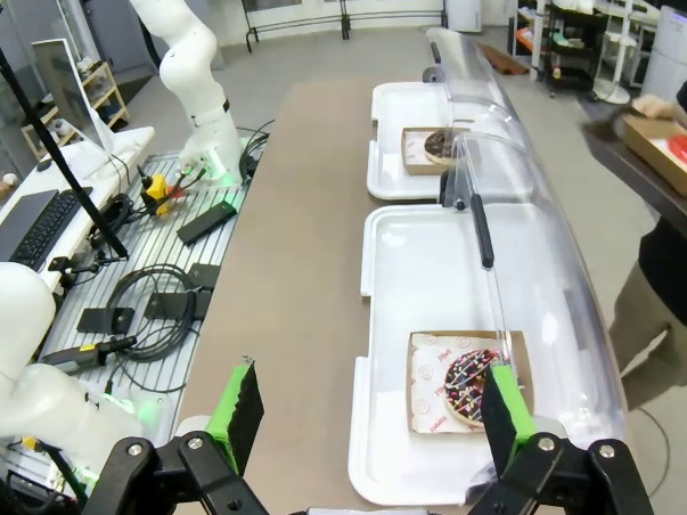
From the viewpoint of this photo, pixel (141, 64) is 404.0 cm away.
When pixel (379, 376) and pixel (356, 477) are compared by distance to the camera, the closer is pixel (356, 477).
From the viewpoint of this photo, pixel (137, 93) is 370.6 cm away.
